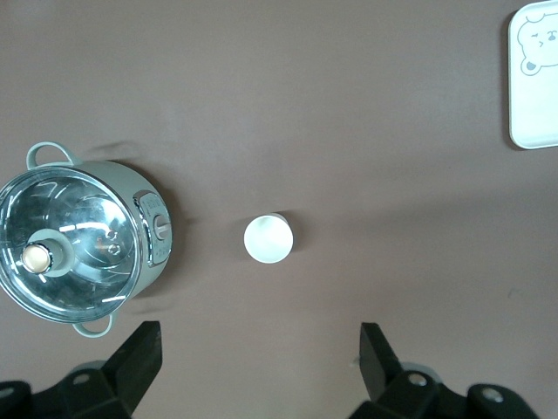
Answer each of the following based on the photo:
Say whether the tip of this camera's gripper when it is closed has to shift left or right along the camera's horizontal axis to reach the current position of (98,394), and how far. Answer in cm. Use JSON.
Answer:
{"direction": "left", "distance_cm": 4.3}

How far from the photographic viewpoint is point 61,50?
0.581 meters

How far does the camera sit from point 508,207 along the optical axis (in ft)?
1.906

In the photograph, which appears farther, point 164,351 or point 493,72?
point 164,351

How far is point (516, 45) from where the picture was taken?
21.02 inches

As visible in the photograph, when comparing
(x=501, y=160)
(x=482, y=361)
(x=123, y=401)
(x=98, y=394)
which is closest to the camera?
(x=98, y=394)

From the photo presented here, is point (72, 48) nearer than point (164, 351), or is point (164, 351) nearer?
point (72, 48)

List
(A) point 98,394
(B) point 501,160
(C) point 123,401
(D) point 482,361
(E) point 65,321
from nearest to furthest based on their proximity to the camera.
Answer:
(A) point 98,394
(C) point 123,401
(E) point 65,321
(B) point 501,160
(D) point 482,361

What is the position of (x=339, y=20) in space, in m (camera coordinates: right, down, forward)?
(0.094, -0.314, 0.547)

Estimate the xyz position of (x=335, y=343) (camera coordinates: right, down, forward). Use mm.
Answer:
(102, 248, 644)

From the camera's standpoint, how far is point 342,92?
566mm

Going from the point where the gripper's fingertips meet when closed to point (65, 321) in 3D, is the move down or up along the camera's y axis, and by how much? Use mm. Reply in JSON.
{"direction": "down", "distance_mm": 108}

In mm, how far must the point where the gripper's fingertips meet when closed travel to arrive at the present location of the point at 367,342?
53

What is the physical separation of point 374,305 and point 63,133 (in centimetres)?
64.9

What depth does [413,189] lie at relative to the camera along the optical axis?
58.6 cm

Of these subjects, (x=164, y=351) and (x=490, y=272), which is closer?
(x=490, y=272)

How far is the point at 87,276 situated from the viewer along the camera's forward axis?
57.4cm

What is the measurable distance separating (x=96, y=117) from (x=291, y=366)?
58.8 centimetres

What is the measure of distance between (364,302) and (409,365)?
0.155m

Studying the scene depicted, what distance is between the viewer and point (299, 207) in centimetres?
60.5

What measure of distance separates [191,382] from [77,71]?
623 mm

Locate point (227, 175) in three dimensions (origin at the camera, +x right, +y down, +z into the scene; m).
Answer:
(-0.097, -0.068, 0.602)

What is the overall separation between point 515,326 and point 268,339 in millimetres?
458

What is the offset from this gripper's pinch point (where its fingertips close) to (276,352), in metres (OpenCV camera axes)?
(0.001, 0.207, 0.491)

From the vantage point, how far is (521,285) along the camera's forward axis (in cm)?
60.2

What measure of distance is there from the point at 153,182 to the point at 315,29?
384 millimetres

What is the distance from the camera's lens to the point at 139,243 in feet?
1.620
